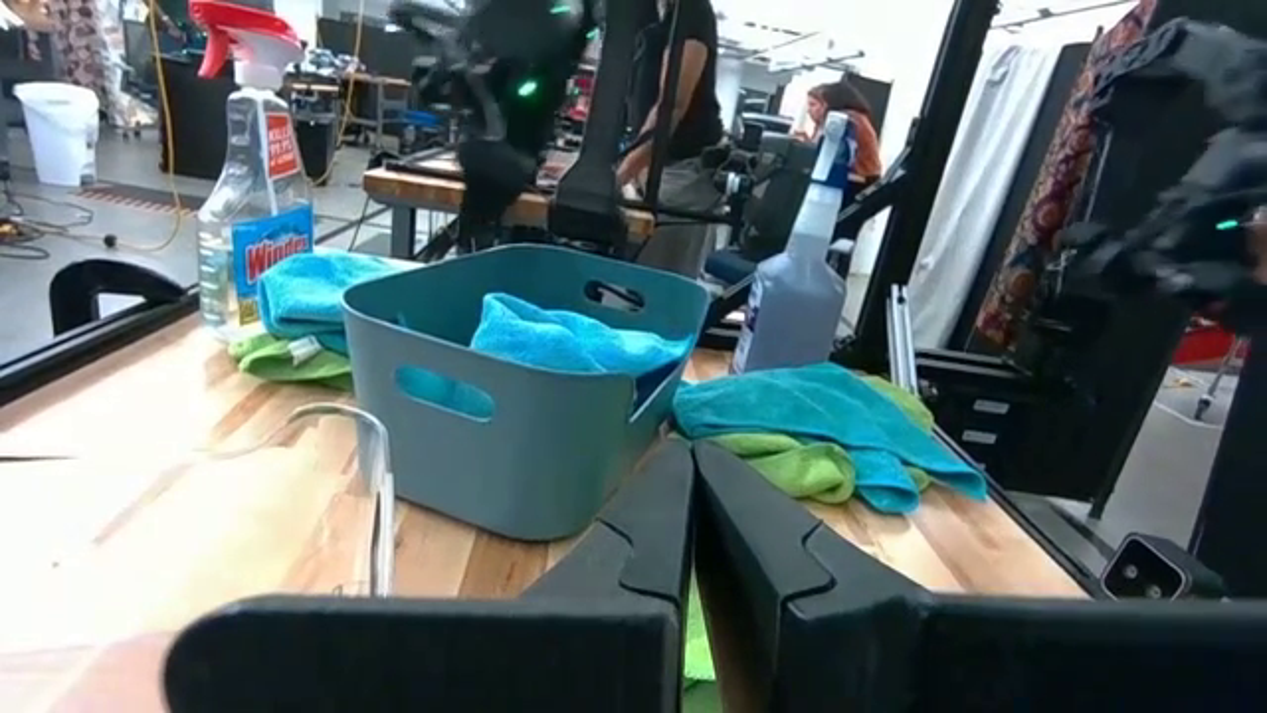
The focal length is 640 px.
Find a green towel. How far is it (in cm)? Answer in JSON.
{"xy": [280, 359], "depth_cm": 51.3}
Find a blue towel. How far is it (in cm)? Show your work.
Location: (812, 403)
Opposite edges: (709, 380), (984, 486)
Size in the image = √((984 − 709)² + (486 − 380)²) = 295 px
Actual size ≈ 24.4 cm
Depth = focal length × actual size / size in the image = 640 × 24.4 / 295 = 52.9 cm
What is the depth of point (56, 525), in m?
0.336
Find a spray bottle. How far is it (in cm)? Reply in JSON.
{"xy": [258, 208], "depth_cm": 54.5}
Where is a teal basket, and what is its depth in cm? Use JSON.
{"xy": [521, 468], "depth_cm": 37.2}
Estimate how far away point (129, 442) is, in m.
0.411
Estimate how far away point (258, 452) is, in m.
0.429
